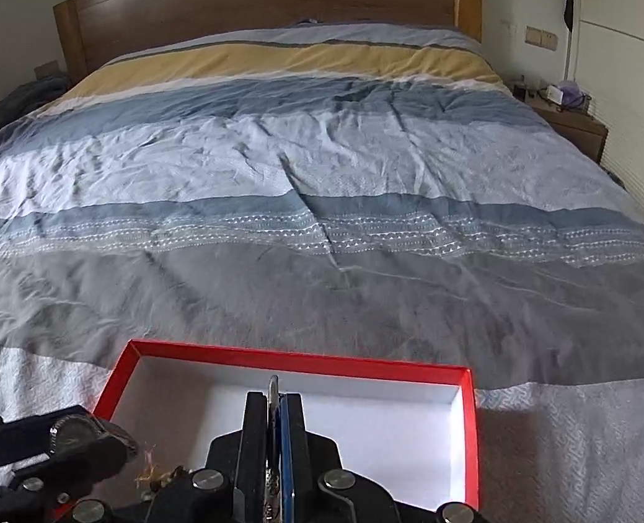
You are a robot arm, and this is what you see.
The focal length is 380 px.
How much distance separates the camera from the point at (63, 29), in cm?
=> 124.8
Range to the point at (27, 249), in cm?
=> 37.5
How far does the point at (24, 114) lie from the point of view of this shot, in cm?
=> 127.1
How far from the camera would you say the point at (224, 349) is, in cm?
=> 20.6
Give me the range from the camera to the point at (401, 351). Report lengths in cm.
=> 25.1
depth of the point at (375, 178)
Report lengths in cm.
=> 46.4
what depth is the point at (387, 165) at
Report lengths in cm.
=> 49.6
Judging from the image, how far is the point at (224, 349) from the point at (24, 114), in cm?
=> 183.5
